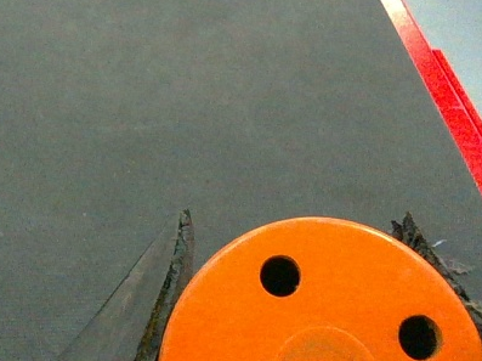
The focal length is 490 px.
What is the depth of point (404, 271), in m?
0.071
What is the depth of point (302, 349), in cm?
6.8
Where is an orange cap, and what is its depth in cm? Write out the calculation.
Location: (327, 327)
Edge pixels: (166, 323), (475, 323)
Span in the image = 475 − 166 = 309 px
Physical span ≈ 4.4 cm
Depth = focal length × physical span / span in the image = 490 × 4.4 / 309 = 7.0 cm
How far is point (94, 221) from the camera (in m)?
0.332
